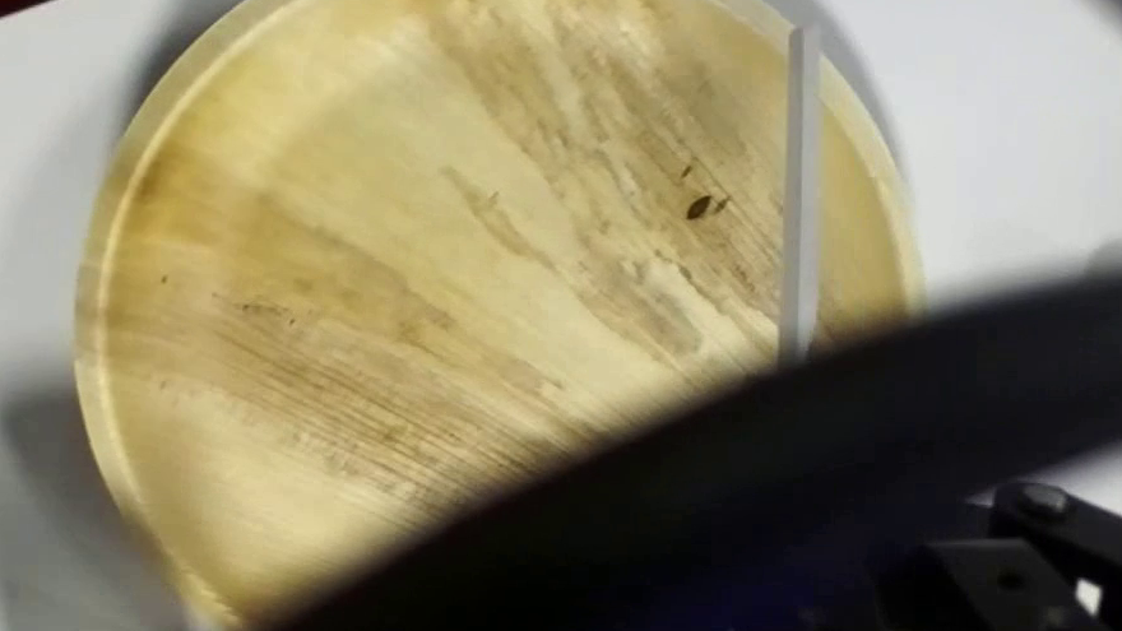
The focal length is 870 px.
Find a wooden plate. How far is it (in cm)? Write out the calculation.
Location: (362, 228)
Edges: (80, 398), (781, 43)
Apparent size = √((781 - 80)² + (398 - 43)²) = 786 px
Real size ≈ 22.8 cm
Distance from the camera = focal length · real size / apparent size = 870 · 22.8 / 786 = 25.2 cm
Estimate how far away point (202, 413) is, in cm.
27.2
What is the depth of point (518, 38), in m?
0.262
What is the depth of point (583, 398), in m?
0.292
